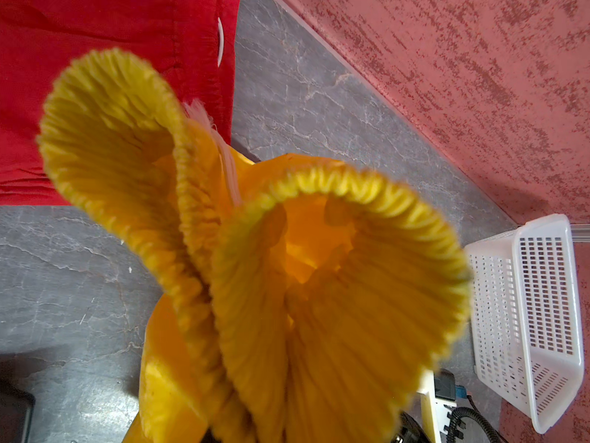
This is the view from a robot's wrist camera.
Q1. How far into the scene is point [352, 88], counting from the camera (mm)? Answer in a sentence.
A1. Seen from the camera, point [352, 88] lies at a depth of 431 mm.

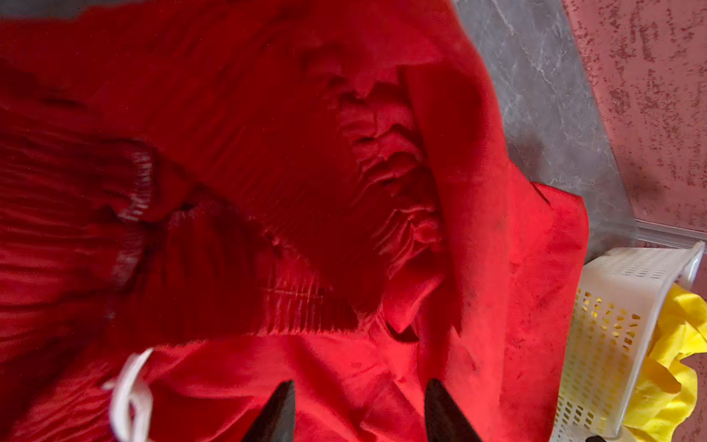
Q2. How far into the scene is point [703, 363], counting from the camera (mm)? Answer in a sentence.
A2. Seen from the camera, point [703, 363] lies at a depth of 540 mm.

